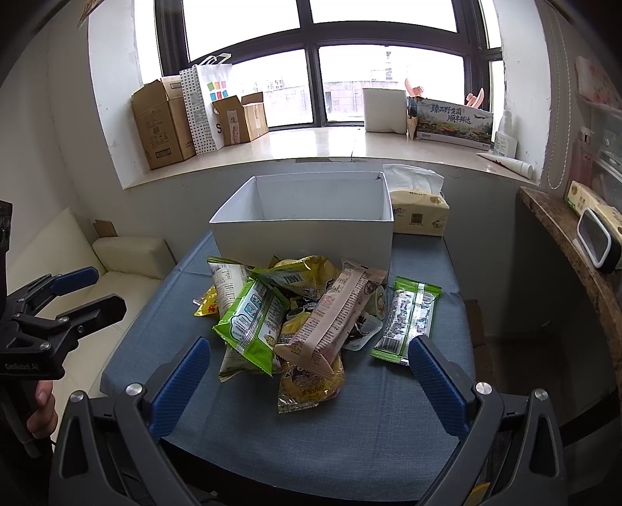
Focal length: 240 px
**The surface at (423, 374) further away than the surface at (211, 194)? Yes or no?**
no

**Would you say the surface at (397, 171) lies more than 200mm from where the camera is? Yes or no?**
yes

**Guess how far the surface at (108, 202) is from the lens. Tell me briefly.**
The camera is 818mm from the surface at (108, 202).

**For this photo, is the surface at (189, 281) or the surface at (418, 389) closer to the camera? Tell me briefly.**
The surface at (418, 389) sits closer.

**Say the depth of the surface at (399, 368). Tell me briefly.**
About 270mm.

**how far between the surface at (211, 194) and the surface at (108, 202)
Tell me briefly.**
Roughly 672mm.

